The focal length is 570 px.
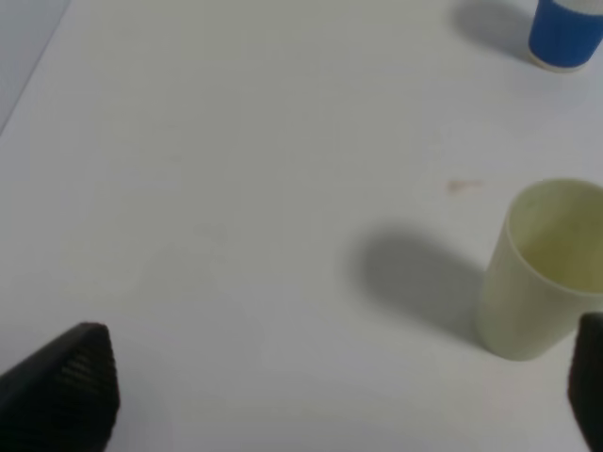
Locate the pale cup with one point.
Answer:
(542, 273)

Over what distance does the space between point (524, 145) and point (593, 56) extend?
156 millimetres

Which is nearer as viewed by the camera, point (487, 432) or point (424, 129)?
point (487, 432)

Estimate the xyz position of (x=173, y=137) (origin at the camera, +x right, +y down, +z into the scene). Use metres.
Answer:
(-0.105, -0.071, 0.478)

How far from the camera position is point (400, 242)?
16.06 inches

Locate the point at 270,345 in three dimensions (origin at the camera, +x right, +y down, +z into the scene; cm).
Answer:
(-1.8, 7.6, 35.6)

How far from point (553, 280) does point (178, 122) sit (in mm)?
316

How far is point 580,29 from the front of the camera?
49.5cm

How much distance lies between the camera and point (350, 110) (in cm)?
50.2

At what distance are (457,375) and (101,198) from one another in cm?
28.1

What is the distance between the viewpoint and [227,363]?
34.8cm

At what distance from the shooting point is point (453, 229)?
41.6 cm

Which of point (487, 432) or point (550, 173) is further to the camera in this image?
point (550, 173)

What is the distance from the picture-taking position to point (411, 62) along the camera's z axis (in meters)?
0.547

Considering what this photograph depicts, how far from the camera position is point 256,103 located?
0.508 meters

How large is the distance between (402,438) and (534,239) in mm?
140

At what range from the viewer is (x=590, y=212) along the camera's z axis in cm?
30.7

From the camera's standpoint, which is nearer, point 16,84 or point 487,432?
point 487,432
